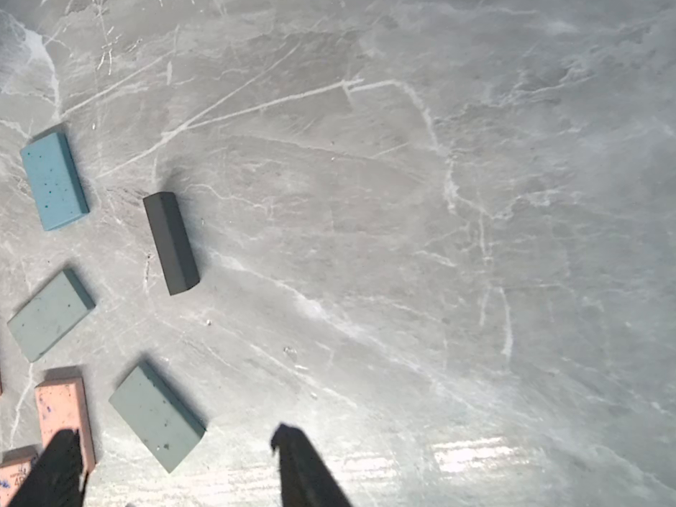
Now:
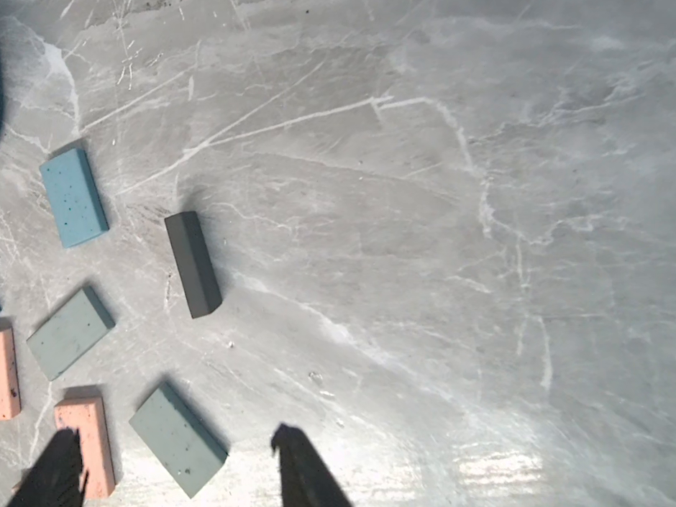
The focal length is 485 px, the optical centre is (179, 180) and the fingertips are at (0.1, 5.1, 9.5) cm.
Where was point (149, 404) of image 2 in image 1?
[129, 382]
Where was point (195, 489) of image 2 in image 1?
[173, 464]
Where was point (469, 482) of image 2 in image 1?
[436, 448]
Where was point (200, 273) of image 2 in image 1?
[178, 253]
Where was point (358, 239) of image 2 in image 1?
[330, 217]
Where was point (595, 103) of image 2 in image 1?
[551, 84]
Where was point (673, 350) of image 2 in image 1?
[623, 316]
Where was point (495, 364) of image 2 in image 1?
[460, 334]
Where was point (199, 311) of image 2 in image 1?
[177, 290]
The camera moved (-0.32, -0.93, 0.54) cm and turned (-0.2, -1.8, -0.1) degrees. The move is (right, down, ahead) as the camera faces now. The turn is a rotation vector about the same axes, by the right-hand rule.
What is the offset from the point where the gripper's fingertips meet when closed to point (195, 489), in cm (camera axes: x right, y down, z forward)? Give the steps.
Match in image 1: (173, 464)
Lens distortion: small
With the camera's turn undone = (173, 464) rotated by (0.2, 1.8, 0.1) degrees = (188, 462)
Parallax in y = 462 - 489 = -27 px
Pixels from centre = 462 - 180 = 282 px
Depth = (focal length * move down - pixels from centre * move ahead) / parallax = (485 * (-0.93) - 282 * 0.54) / (-27) = (-451.05 - 152.28) / (-27) = -603.33 / (-27) = 22.3 cm
Right of the camera: about 0.7 cm
Down from the camera: about 13.3 cm
Offset = (right, down, depth) - fingertips = (0.7, 13.3, 22.3) - (0.1, 5.1, 9.5) = (0.6, 8.2, 12.8) cm
Between the fingers? no
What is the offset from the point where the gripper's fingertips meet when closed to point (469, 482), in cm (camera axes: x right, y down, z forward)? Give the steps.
Match in image 1: (436, 448)
Lens distortion: small
With the camera's turn undone = (436, 448) rotated by (0.2, 1.8, 0.1) degrees = (455, 451)
Parallax in y = 451 - 482 = -31 px
Pixels from centre = 451 - 180 = 271 px
Depth = (focal length * move down - pixels from centre * move ahead) / parallax = (485 * (-0.93) - 271 * 0.54) / (-31) = (-451.05 - 146.34) / (-31) = -597.39 / (-31) = 19.3 cm
Right of the camera: about 11.6 cm
Down from the camera: about 11.2 cm
Offset = (right, down, depth) - fingertips = (11.6, 11.2, 19.3) - (0.1, 5.1, 9.5) = (11.5, 6.1, 9.8) cm
Between the fingers? no
